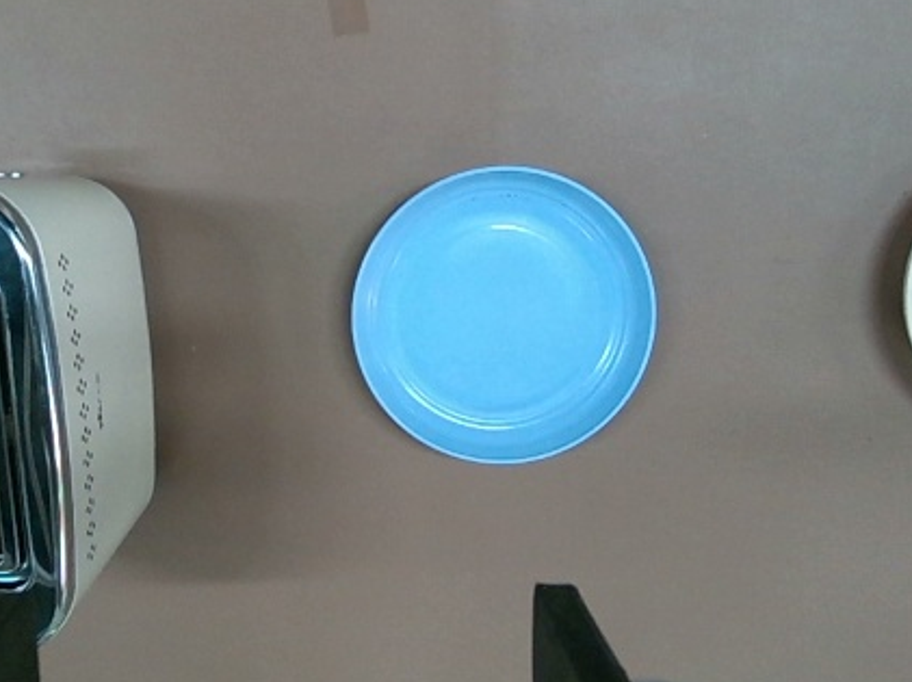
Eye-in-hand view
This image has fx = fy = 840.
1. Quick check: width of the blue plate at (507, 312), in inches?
7.9 inches
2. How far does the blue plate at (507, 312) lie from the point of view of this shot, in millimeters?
566 millimeters
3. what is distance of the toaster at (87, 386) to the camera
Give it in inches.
17.7 inches
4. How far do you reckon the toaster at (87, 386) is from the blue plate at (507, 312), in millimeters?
276 millimeters
